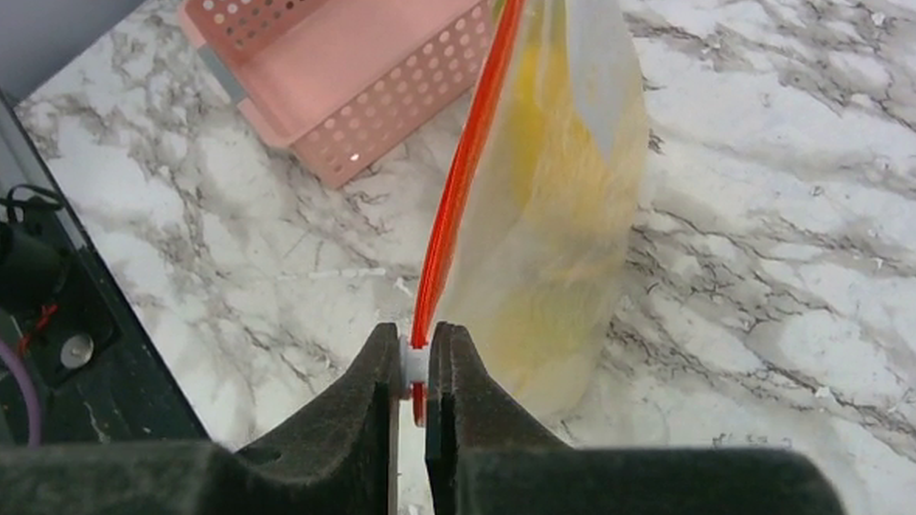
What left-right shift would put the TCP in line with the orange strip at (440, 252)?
Roughly 0.5 cm right for the orange strip at (440, 252).
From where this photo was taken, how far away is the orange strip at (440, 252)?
Estimated at 16.1 cm.
